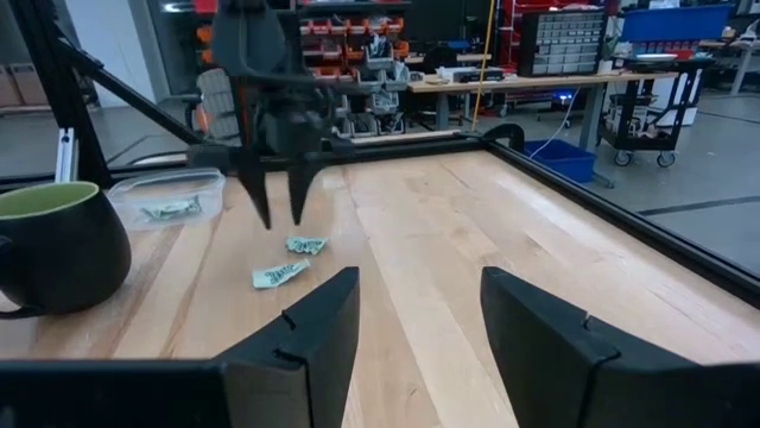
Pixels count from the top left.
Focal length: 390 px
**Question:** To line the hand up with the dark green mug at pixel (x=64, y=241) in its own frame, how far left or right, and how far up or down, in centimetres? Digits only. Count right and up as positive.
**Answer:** -28.0, -7.9

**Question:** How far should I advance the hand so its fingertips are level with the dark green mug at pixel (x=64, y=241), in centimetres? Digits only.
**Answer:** 19.8

